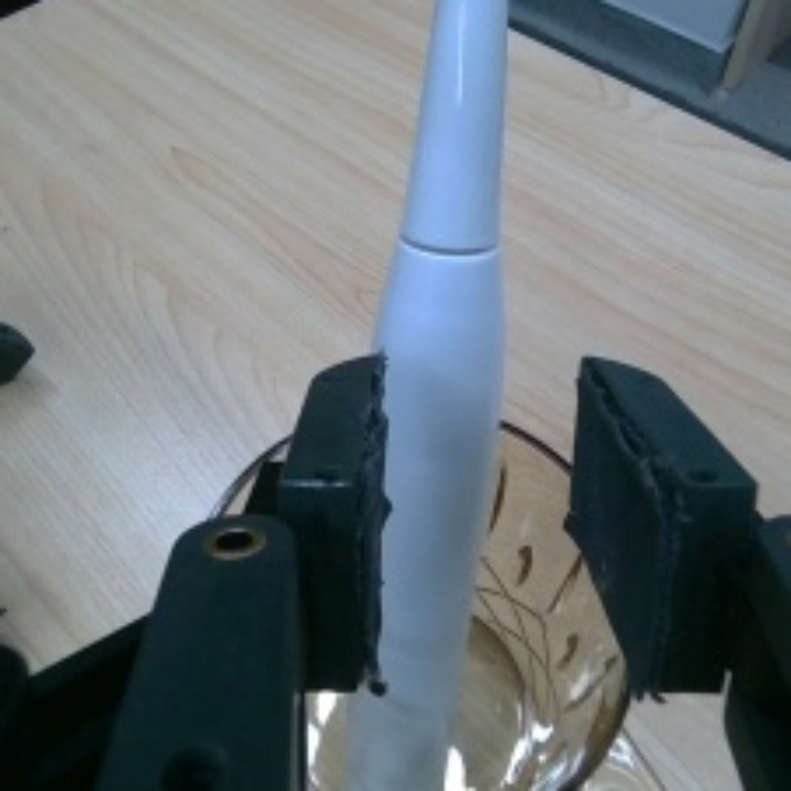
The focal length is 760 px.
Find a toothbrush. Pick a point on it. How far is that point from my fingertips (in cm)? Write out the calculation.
Where the fingertips would meet: at (475, 414), depth ≈ 11.2 cm
Toothbrush: at (439, 327), depth ≈ 9.5 cm
Forward = object depth - fingertip depth = 9.5 - 11.2 = -1.7 cm
Right of the fingertips ≈ -0.6 cm
Down from the fingertips ≈ -1.2 cm
Straight-line distance = √(forward² + right² + down²) = √((-1.7)² + (-0.6)² + (-1.2)²) = 2.2 cm
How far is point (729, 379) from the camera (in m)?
0.274
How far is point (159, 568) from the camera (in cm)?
23.4
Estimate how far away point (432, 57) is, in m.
0.095
